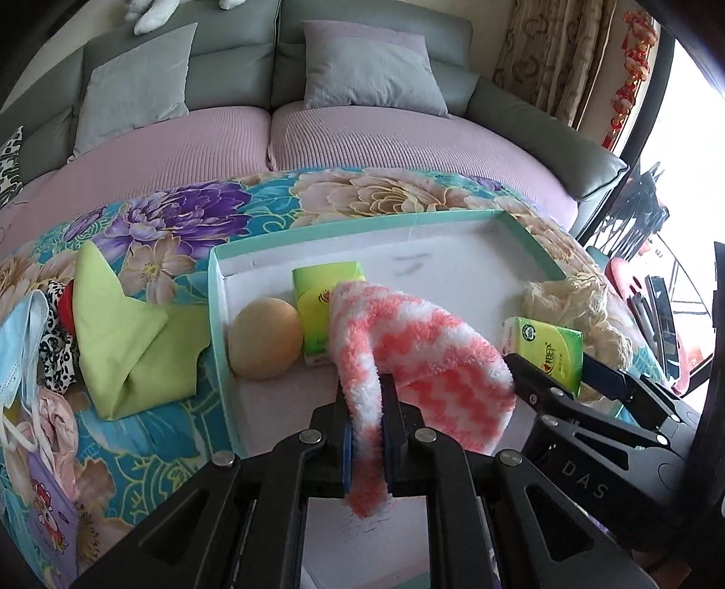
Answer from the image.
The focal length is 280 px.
Next, the distance between the surface at (152, 360) and the surface at (308, 87). 71.2 centimetres.
Check which of the surface at (286, 402) and the surface at (442, 213) is farther from the camera. The surface at (442, 213).
Which is farther out, the surface at (308, 87) or the surface at (152, 360)? The surface at (308, 87).
Tell me which of the surface at (589, 394) and the surface at (510, 142) sits nearer to the lens. The surface at (589, 394).
Is the surface at (331, 136) less than 20 centimetres out from the lens? Nope.
